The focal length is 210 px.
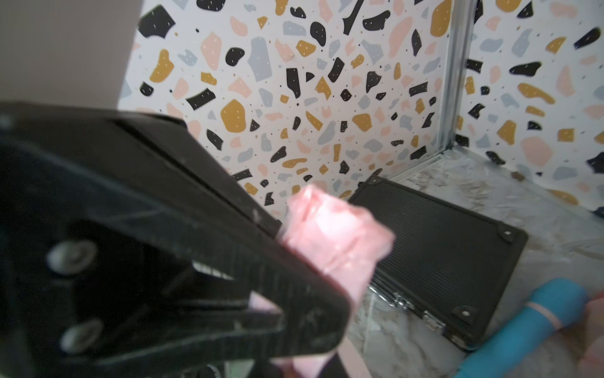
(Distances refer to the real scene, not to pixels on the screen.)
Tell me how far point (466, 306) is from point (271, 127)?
0.463 metres

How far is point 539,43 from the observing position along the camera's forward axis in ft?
1.240

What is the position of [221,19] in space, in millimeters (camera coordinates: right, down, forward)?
(-134, -279, 375)

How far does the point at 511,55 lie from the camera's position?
422mm

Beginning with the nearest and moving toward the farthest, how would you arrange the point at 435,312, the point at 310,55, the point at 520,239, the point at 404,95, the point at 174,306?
the point at 174,306
the point at 435,312
the point at 520,239
the point at 310,55
the point at 404,95

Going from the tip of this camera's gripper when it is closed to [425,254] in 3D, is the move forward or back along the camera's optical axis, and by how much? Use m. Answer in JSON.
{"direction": "forward", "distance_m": 0.274}

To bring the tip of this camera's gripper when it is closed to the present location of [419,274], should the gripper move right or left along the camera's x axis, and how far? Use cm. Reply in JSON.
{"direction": "right", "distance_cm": 20.3}

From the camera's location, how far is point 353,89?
504mm

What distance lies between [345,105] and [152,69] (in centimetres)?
40.6

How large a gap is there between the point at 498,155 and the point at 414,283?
426 mm

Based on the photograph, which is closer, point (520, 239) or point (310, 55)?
point (520, 239)

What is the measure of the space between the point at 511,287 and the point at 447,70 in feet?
1.522

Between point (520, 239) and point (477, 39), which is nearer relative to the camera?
point (520, 239)

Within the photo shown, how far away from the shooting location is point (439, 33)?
18.98 inches

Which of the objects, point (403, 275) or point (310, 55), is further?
point (310, 55)

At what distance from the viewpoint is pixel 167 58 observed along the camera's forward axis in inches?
15.04

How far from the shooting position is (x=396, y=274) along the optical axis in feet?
1.193

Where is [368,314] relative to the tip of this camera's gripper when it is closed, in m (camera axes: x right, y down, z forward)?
(0.130, 0.167, 0.294)

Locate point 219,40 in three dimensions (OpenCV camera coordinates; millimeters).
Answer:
(-144, -253, 390)

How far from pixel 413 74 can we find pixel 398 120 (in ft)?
0.346

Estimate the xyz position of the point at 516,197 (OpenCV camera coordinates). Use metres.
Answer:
(0.468, 0.020, 0.450)

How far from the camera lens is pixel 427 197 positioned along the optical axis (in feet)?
1.459

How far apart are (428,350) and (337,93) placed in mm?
502

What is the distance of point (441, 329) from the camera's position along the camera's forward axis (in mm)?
309

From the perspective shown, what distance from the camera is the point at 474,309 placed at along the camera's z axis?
0.295 meters

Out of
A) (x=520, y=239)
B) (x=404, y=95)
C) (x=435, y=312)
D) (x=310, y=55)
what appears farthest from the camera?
(x=404, y=95)

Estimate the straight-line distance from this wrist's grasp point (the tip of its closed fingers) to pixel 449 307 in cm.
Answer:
32.7
